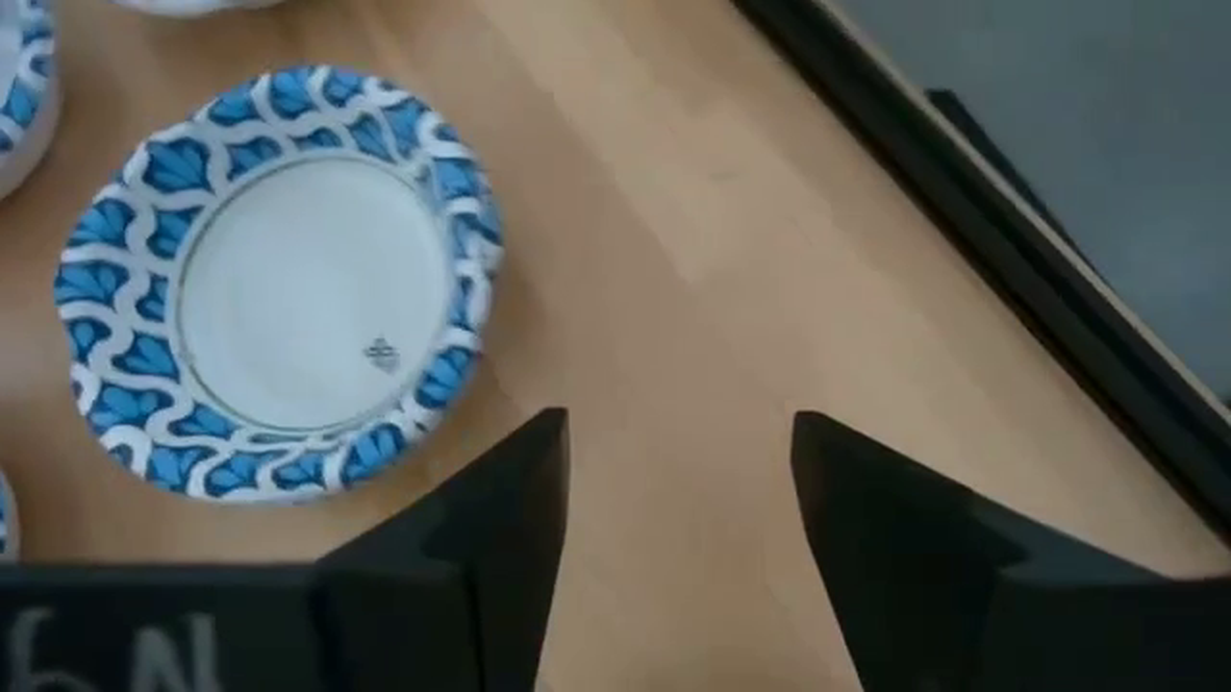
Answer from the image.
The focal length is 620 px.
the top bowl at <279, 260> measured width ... 7.1 inches.
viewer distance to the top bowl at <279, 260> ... 10.9 inches.
